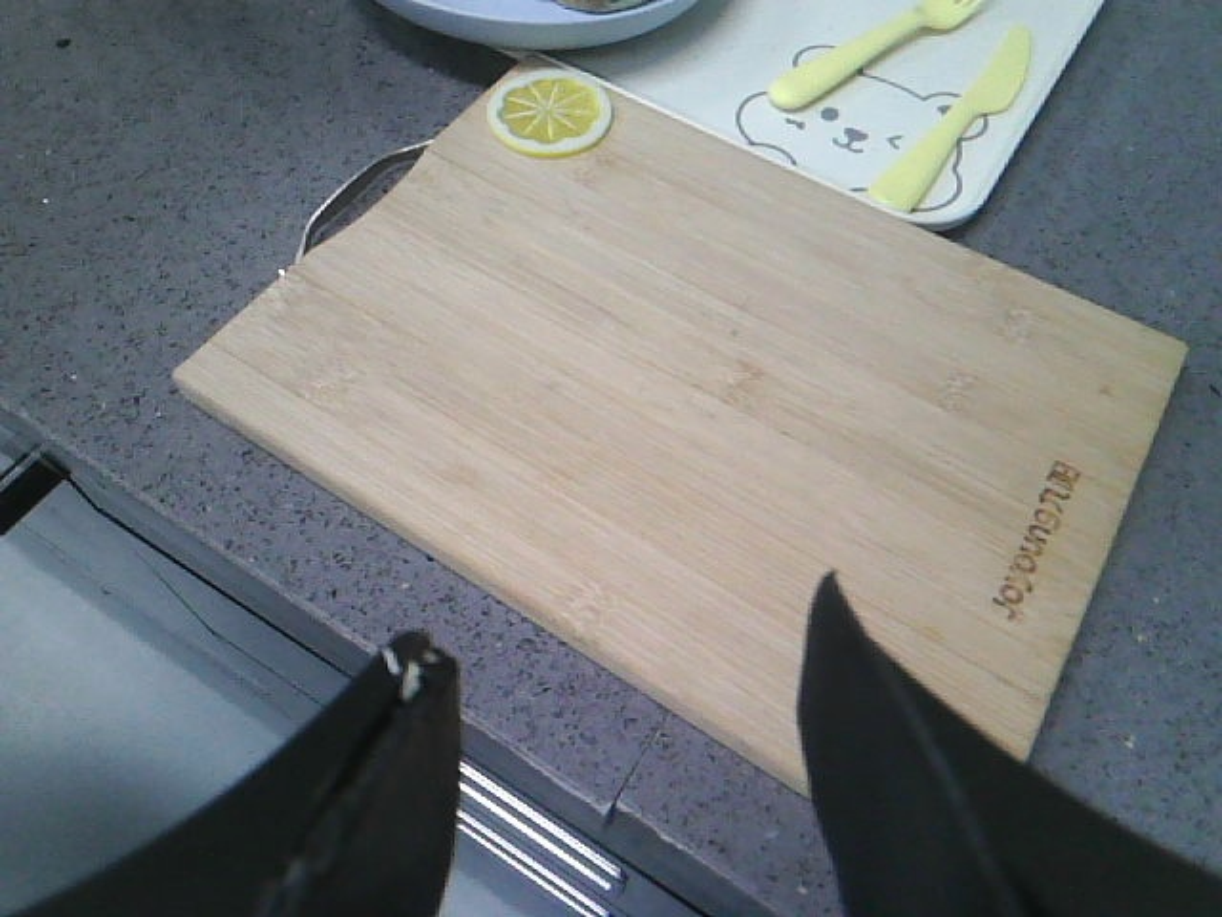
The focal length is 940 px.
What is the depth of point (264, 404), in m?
0.361
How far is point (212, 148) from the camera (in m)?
0.453
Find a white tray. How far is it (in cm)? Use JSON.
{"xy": [707, 67], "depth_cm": 49.3}
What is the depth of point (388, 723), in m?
0.090
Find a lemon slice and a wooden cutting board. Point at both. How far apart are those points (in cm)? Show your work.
Lemon slice: pixel (545, 113), depth: about 44.4 cm
Wooden cutting board: pixel (652, 381), depth: about 37.0 cm
Offset across the image: about 13.8 cm
Depth offset = 44.4 - 37.0 = 7.4 cm
Total distance = sqrt(offset across the image^2 + depth offset^2) = sqrt(13.8^2 + 7.4^2) = 15.7 cm
